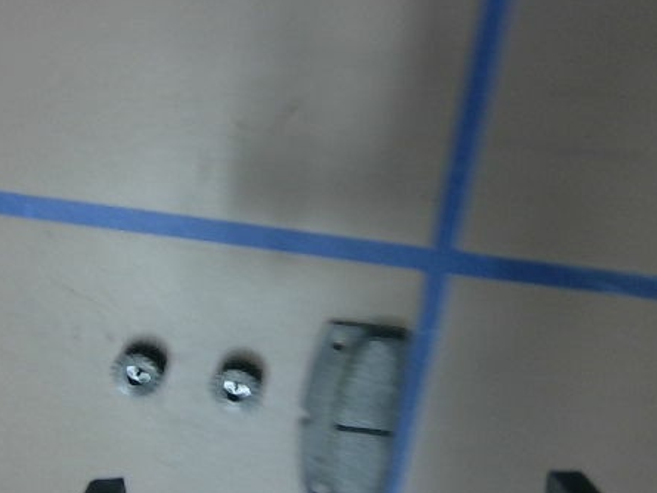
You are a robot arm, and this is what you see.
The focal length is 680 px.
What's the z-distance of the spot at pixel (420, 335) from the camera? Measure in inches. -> Roughly 11.4 inches.
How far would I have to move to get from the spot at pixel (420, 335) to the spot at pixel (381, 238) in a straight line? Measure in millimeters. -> Roughly 45 millimeters.
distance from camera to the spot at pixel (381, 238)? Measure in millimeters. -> Roughly 278 millimeters.
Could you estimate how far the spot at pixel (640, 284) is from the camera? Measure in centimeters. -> Roughly 28.3 centimeters.
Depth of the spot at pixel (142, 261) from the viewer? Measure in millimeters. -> Roughly 281 millimeters.
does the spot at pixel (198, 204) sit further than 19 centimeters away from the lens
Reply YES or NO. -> YES.
